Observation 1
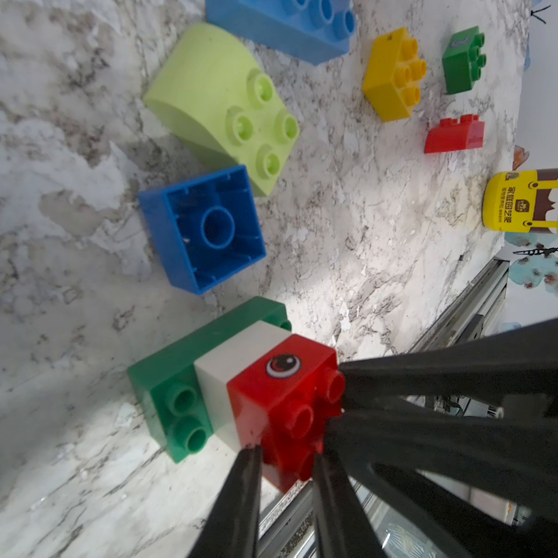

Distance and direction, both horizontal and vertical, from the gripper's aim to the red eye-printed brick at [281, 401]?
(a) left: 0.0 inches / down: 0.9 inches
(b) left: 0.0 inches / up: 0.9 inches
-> b
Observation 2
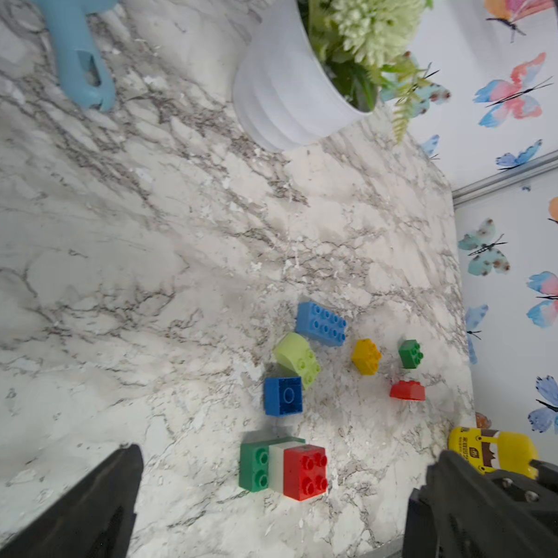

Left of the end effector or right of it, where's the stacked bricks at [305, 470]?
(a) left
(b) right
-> b
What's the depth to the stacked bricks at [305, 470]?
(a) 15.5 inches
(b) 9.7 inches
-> b
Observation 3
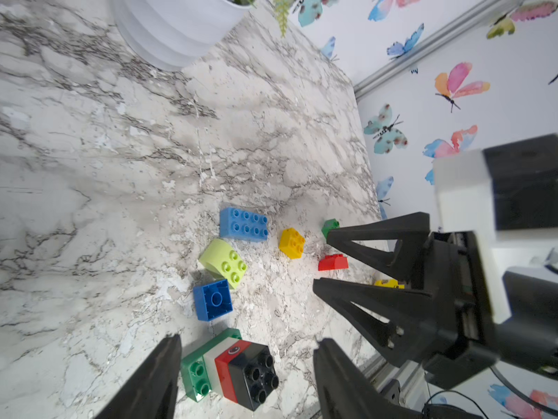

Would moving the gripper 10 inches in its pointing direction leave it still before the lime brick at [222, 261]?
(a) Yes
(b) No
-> b
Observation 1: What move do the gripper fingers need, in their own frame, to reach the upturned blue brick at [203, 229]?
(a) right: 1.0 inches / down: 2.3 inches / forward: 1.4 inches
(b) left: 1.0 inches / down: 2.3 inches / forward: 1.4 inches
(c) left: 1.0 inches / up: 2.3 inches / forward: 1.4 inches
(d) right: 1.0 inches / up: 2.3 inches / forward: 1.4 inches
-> c
